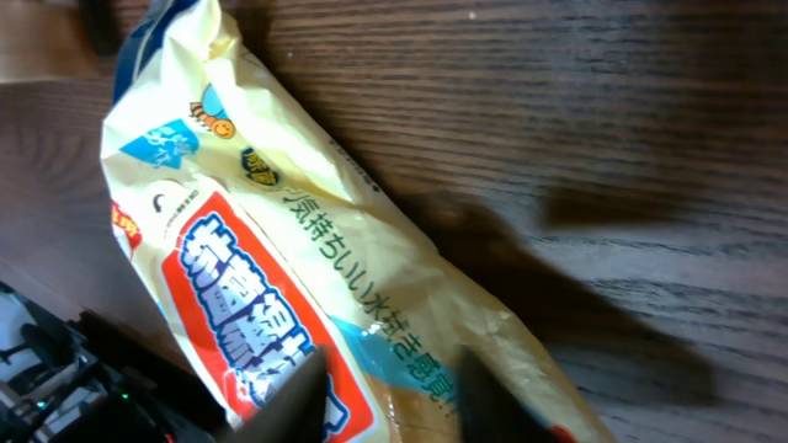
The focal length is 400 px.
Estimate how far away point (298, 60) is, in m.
0.12
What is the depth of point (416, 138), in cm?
11.5
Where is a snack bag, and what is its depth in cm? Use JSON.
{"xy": [286, 265], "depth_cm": 10.9}
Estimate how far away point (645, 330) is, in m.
0.11
